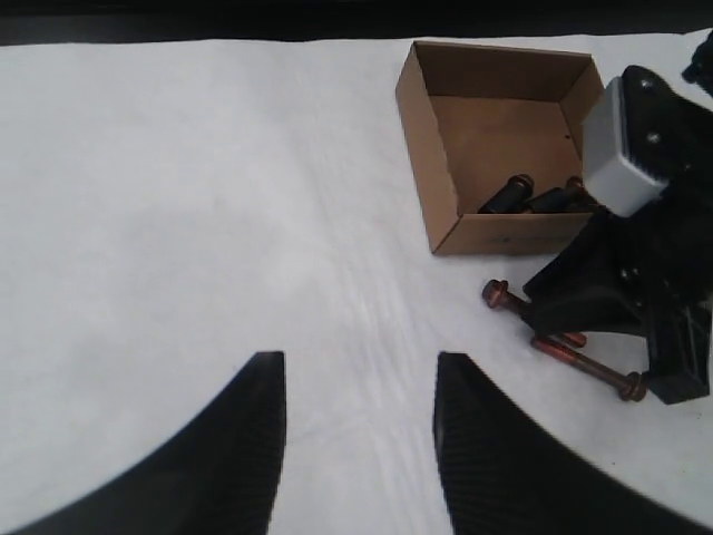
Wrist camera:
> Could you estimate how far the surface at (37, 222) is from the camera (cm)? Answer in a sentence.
The surface at (37, 222) lies at roughly 32.4 cm from the camera.
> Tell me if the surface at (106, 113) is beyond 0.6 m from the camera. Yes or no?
No.
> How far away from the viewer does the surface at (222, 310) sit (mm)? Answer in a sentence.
From where the picture was taken, the surface at (222, 310) is about 325 mm away.
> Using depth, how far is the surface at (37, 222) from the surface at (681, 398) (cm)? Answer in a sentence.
The real-world distance between the surface at (37, 222) and the surface at (681, 398) is approximately 34.3 cm.
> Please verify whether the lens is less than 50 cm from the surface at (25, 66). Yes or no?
Yes.
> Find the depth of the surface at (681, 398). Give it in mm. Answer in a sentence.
The surface at (681, 398) is at a depth of 228 mm.
